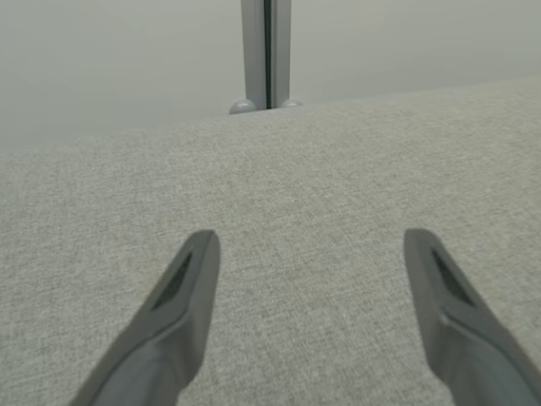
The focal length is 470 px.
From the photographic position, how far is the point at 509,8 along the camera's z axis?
2.260 ft

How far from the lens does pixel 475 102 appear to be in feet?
1.15

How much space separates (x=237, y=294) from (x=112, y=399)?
0.11 meters

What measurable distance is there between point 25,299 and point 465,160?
22.2cm

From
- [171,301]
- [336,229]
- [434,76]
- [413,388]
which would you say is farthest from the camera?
[434,76]

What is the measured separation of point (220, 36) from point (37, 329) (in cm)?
52.1

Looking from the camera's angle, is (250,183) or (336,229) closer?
(336,229)

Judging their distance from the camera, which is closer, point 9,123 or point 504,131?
point 504,131

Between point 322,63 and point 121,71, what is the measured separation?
0.878ft

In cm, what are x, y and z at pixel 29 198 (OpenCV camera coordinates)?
(-11.9, -0.2, 24.4)

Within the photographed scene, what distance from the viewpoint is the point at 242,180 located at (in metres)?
0.25

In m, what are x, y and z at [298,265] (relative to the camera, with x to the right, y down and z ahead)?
(0.011, 0.025, 0.187)

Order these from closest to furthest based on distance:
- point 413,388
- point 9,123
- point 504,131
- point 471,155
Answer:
point 413,388
point 471,155
point 504,131
point 9,123

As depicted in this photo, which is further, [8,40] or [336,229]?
[8,40]

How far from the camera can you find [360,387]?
5.54 inches

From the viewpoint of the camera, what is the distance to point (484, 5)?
0.68 m

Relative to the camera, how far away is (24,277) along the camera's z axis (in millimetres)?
191

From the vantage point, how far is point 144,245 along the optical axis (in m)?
0.20

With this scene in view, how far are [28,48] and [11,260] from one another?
45.0 cm

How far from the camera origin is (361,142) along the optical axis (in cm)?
28.3

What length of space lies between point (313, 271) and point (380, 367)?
0.161ft

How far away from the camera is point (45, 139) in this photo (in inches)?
24.78

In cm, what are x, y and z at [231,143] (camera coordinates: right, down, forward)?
(-2.4, -3.7, 29.7)
